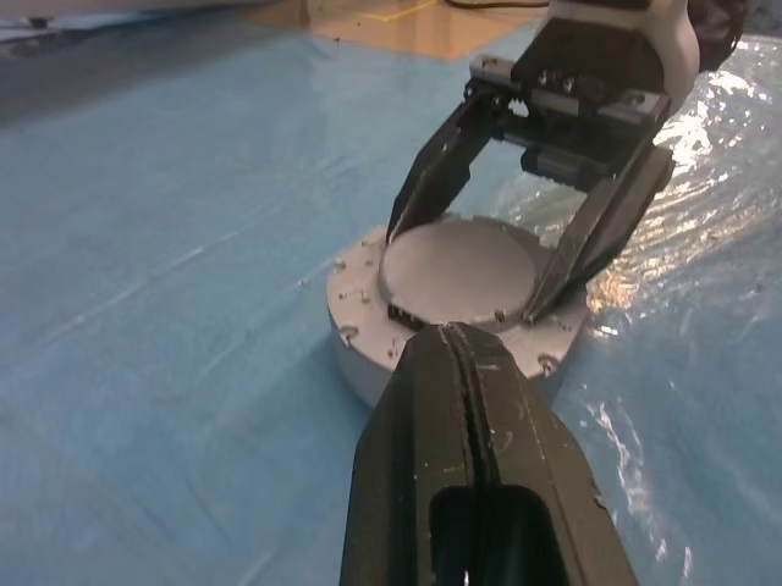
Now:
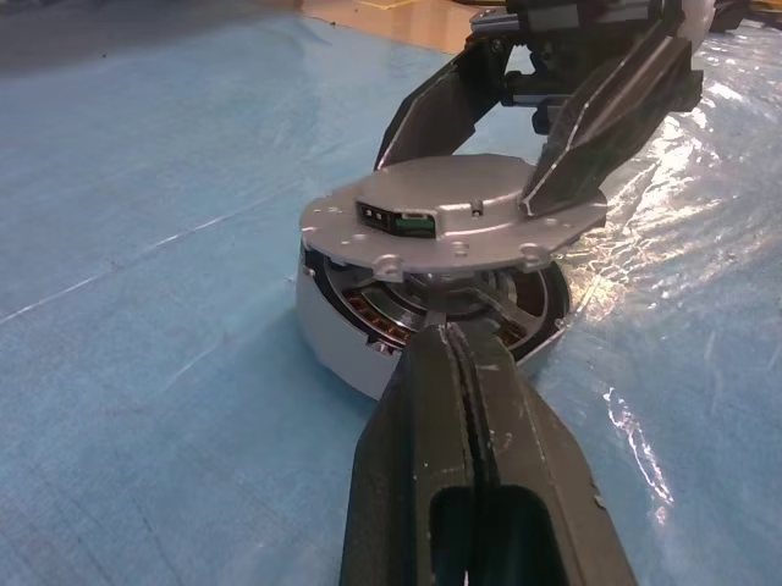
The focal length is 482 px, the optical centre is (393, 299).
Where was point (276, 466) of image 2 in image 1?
[295, 439]
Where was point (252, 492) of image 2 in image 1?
[275, 460]
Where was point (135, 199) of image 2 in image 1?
[164, 218]
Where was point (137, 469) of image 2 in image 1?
[179, 444]
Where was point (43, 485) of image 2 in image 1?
[105, 459]
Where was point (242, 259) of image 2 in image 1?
[260, 265]
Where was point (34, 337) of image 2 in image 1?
[88, 341]
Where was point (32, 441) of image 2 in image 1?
[93, 425]
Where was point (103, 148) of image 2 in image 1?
[133, 173]
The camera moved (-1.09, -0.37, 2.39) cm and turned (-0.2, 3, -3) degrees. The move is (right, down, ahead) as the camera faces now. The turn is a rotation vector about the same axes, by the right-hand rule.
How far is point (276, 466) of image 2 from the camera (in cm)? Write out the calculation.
In image 1: (295, 439)
Lens distortion: small
With the camera's turn undone = (295, 439) rotated by (0.2, -3, 3) degrees = (261, 433)
Disparity in y = 433 - 466 = -33 px
Pixels from centre = 433 - 299 = 134 px
Depth = (focal length × move down - pixels from centre × move ahead) / disparity = (482 × (-0.37) - 134 × 2.39) / (-33) = (-178.34 - 320.26) / (-33) = -498.6 / (-33) = 15.1 cm
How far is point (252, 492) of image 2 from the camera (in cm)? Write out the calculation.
In image 1: (275, 460)
Lens distortion: small
With the camera's turn undone = (275, 460) rotated by (0.2, -3, 3) degrees = (240, 453)
Disparity in y = 453 - 492 = -39 px
Pixels from centre = 453 - 299 = 154 px
Depth = (focal length × move down - pixels from centre × move ahead) / disparity = (482 × (-0.37) - 154 × 2.39) / (-39) = (-178.34 - 368.06) / (-39) = -546.4 / (-39) = 14.0 cm
